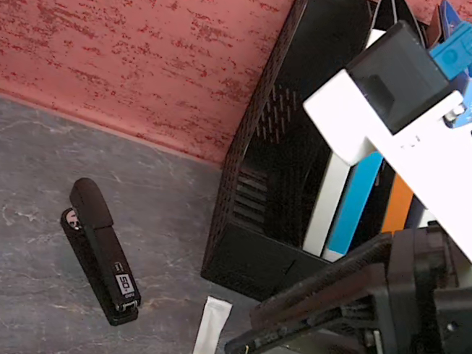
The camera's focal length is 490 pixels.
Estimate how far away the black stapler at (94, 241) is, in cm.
49.0
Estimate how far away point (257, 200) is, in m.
0.709
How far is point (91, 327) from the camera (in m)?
0.481
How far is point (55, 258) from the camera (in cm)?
52.4
